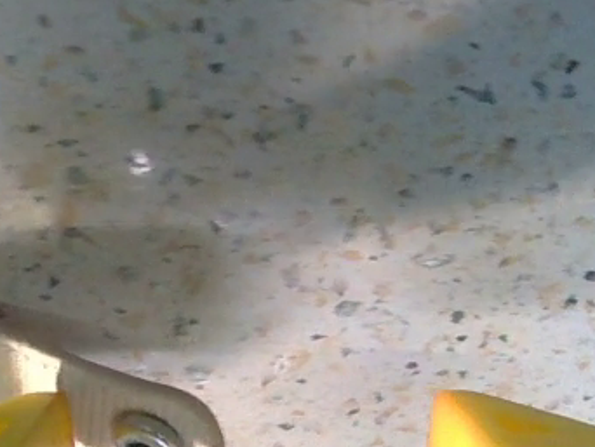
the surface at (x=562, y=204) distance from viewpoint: 0.10 m
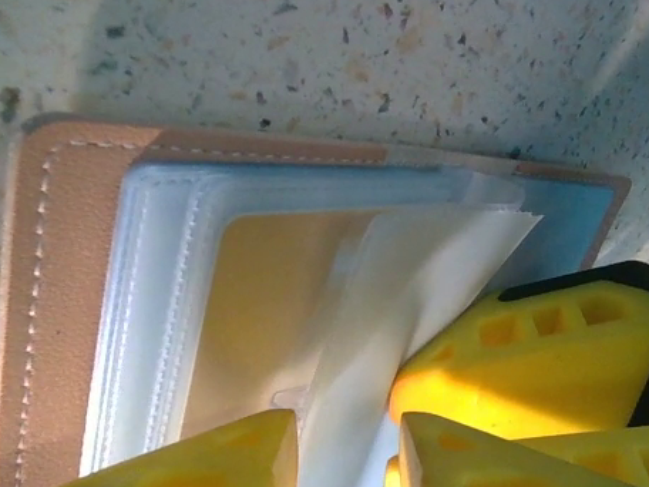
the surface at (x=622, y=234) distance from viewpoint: 0.19 m
